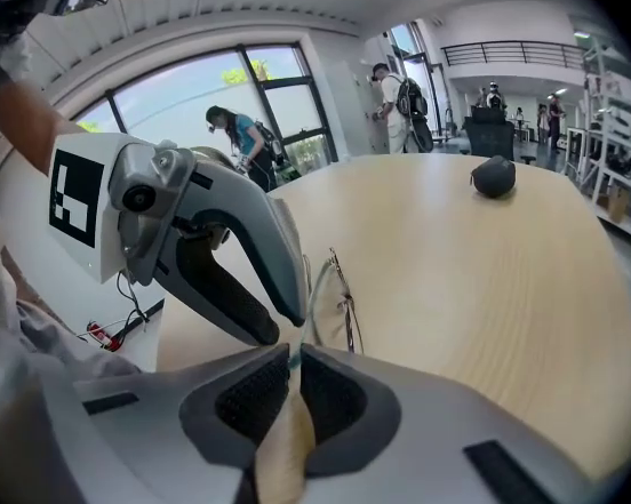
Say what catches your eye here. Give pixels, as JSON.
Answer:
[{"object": "glasses", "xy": [293, 360]}]

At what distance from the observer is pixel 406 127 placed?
5.597ft

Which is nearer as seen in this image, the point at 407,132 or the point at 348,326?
the point at 348,326

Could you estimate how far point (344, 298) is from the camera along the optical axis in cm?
18.2

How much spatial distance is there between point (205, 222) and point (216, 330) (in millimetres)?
154

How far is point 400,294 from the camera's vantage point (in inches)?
6.54

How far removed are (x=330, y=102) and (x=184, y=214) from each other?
9.492ft

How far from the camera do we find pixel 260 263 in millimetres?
97

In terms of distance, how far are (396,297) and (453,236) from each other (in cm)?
13.7

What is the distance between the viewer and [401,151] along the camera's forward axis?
191.4cm

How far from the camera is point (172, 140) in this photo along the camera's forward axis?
4.542ft

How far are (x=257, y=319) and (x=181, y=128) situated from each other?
8.002 feet

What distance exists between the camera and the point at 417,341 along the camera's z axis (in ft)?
0.41

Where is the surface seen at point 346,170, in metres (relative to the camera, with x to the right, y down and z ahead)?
(0.131, -0.327, 0.669)

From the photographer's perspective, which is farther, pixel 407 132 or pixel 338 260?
pixel 407 132

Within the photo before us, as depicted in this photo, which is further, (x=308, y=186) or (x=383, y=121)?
(x=383, y=121)

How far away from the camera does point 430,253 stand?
199mm

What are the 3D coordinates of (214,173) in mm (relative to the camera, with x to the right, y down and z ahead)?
(-58, -47, 87)
